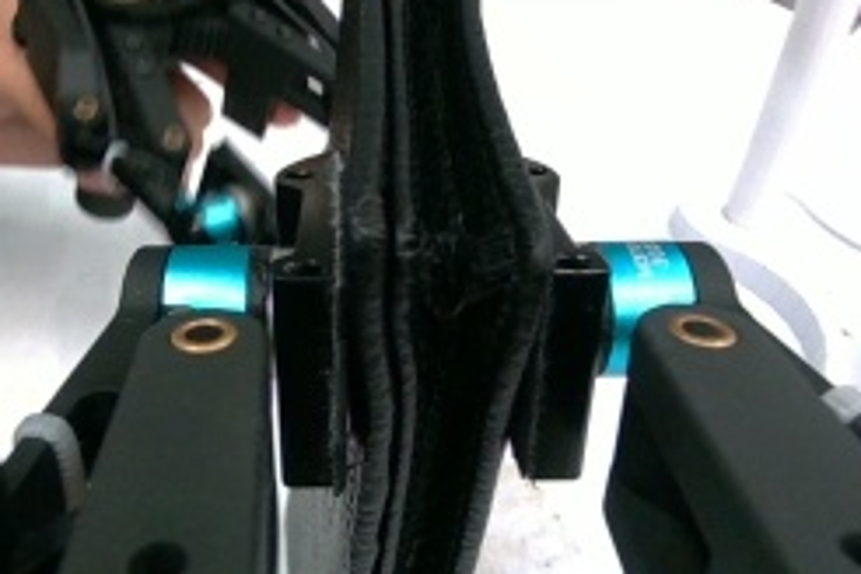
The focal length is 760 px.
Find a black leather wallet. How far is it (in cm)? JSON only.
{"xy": [446, 260], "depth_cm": 7.7}
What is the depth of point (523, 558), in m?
0.233
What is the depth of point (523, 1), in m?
0.551
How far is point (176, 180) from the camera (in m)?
0.197
